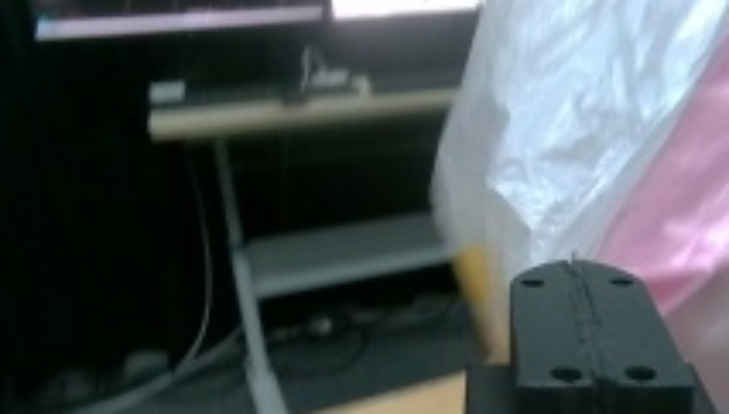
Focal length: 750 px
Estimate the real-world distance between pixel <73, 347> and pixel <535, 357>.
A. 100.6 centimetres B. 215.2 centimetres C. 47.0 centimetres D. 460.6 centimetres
B

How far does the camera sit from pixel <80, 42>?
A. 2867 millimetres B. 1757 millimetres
B

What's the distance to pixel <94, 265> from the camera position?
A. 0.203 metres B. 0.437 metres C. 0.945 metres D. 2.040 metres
D

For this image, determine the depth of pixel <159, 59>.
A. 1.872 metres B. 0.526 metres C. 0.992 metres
A

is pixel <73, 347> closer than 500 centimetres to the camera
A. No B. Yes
B

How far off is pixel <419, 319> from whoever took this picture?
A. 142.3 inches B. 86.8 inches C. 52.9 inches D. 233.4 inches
B

